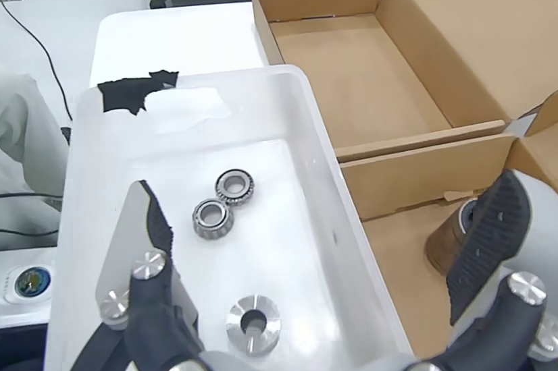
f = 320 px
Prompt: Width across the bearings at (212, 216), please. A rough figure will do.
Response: I'd estimate 37 millimeters.

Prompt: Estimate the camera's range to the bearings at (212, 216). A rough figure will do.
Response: I'd estimate 312 millimeters.

